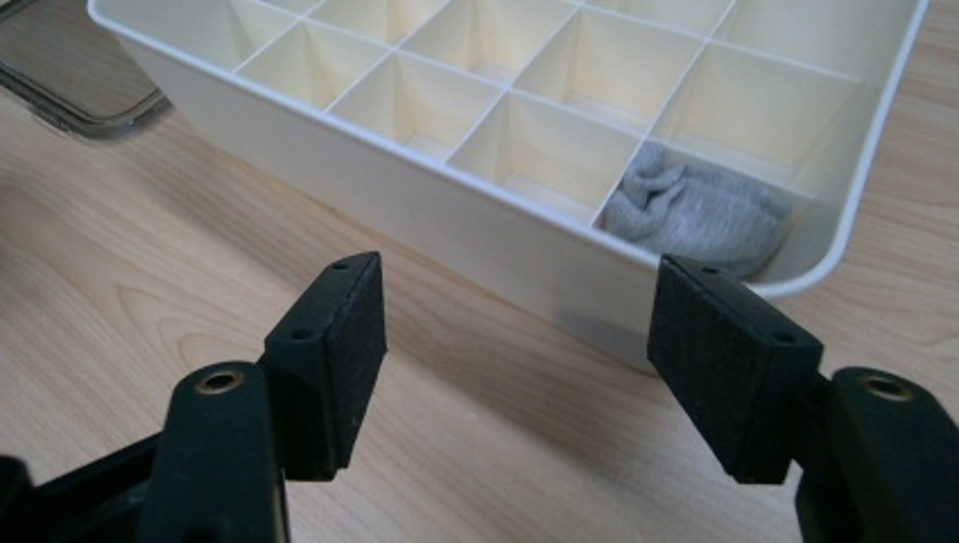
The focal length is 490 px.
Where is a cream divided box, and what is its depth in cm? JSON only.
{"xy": [458, 116], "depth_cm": 22.2}
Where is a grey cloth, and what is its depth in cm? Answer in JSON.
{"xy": [697, 211], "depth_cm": 16.0}
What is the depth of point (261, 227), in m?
0.232
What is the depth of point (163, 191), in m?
0.250
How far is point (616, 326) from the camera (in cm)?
15.6
